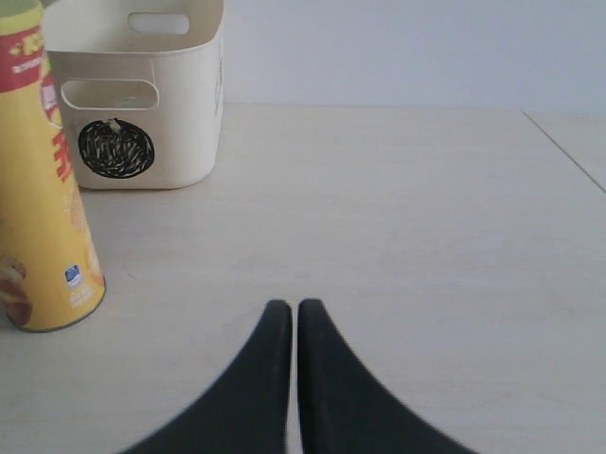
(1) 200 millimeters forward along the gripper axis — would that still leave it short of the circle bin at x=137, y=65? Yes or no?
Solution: Yes.
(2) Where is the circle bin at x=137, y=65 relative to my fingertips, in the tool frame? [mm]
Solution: left: 132, up: 46, forward: 306
